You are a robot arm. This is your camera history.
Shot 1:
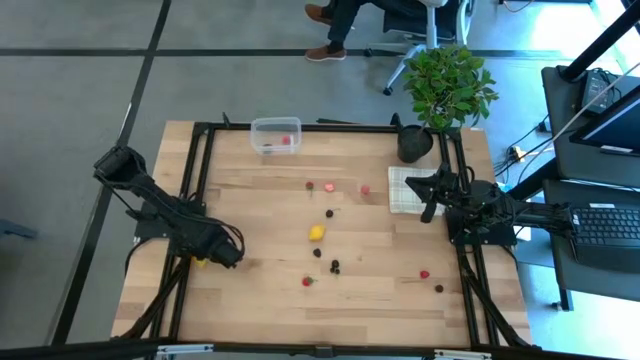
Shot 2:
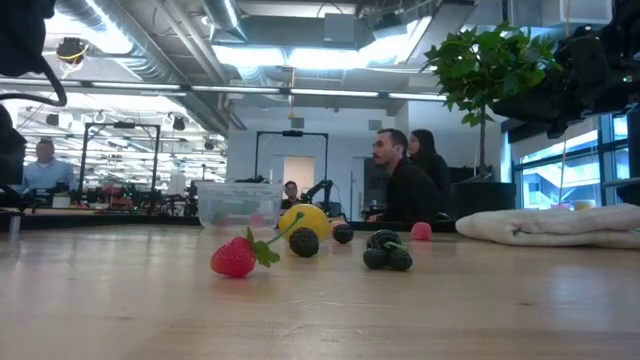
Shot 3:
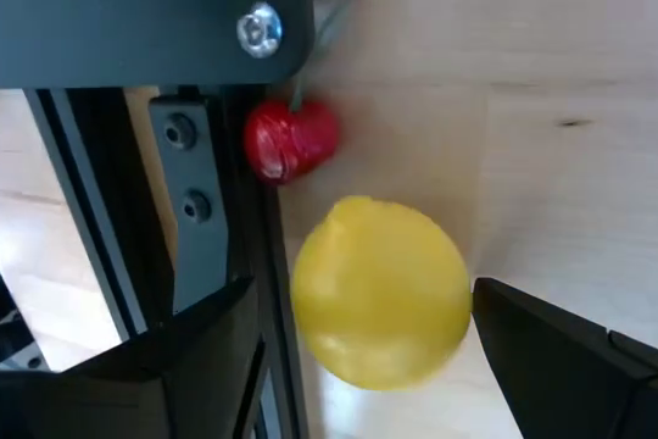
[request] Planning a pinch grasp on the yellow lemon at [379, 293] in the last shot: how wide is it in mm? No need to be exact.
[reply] 46
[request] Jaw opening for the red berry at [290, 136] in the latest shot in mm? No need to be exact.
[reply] 17
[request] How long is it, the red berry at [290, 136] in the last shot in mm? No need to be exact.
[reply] 25
